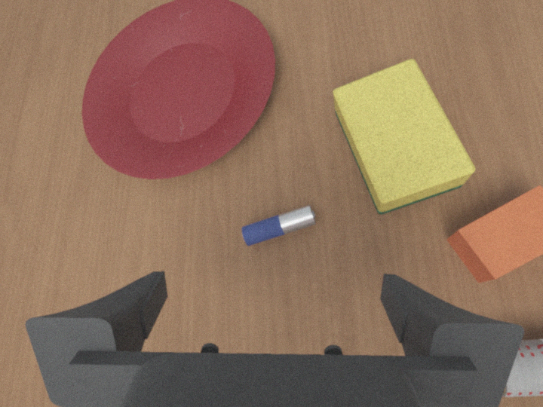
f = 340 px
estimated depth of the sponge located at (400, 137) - 0.214 m.
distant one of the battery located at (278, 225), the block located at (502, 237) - The battery.
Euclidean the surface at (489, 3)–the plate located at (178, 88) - 0.254 m.
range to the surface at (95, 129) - 0.294 m.
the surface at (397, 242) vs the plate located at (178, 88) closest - The surface at (397, 242).
